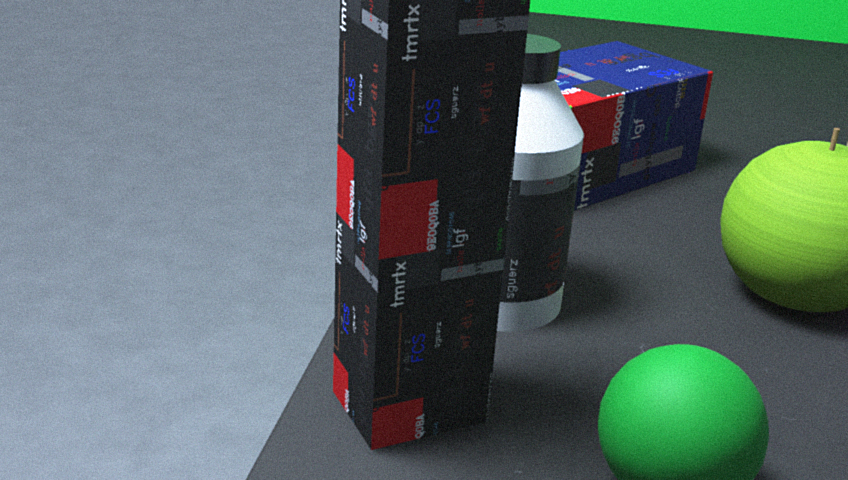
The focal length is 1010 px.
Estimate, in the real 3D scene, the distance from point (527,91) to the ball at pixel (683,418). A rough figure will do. About 0.16 metres
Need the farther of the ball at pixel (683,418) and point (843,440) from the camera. Point (843,440)
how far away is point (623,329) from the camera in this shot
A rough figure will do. About 0.46 metres
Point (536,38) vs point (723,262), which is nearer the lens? Point (536,38)
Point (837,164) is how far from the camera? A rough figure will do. About 0.45 metres
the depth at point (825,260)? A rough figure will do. About 0.44 metres
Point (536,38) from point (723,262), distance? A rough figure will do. About 0.17 metres
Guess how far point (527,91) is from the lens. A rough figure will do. About 0.42 metres
